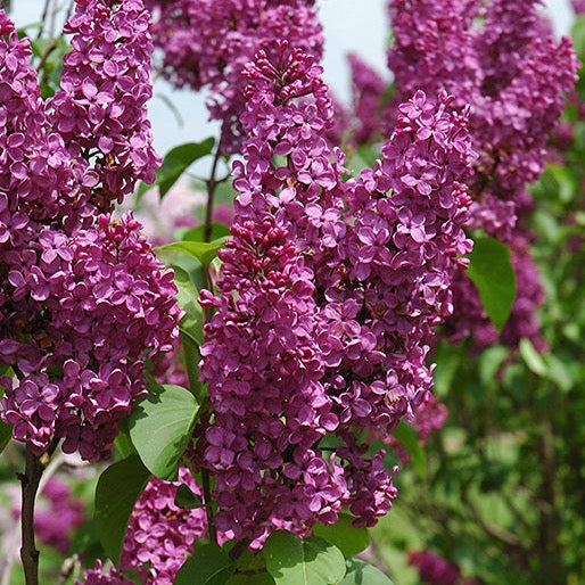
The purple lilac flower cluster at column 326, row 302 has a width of 10.8 cm.
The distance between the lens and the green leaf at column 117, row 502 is 78.2 cm.
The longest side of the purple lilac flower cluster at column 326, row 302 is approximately 20.8 cm.
